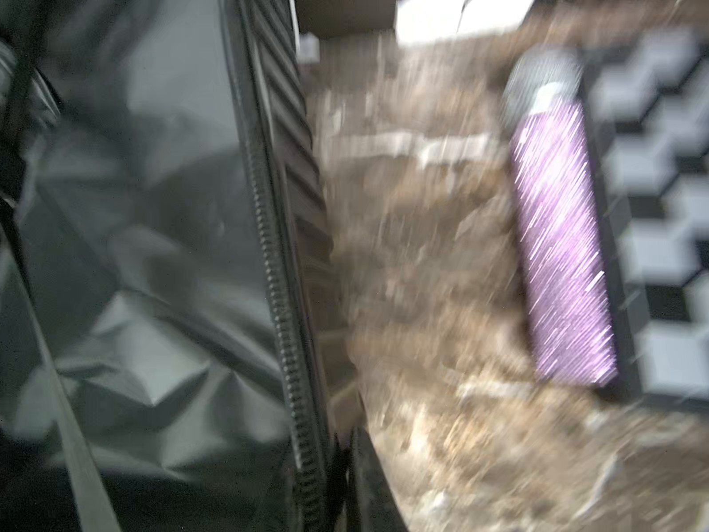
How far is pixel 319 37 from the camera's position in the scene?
33.2 cm

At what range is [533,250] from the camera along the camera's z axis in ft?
0.778

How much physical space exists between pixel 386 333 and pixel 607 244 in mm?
159

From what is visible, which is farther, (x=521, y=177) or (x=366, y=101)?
(x=366, y=101)

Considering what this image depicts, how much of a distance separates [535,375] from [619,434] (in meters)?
0.054

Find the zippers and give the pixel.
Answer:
(282,299)

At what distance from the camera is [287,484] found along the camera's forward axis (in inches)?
2.44

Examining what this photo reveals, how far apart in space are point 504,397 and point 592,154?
178 mm

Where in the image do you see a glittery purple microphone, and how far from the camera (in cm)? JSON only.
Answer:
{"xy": [559, 230], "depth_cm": 22.6}

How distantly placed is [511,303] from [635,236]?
83 millimetres

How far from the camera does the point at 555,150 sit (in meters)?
0.246

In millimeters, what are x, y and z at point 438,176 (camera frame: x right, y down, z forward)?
(74, -76, 283)

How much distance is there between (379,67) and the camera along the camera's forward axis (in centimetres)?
33.3

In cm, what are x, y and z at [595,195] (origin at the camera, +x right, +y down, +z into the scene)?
(16.9, -4.6, 23.3)

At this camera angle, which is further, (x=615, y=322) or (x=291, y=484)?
(x=615, y=322)

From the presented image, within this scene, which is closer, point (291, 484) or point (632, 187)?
point (291, 484)

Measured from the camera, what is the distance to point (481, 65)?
0.323 m

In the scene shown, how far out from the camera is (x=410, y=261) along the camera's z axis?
0.258m

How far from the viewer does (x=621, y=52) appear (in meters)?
0.273
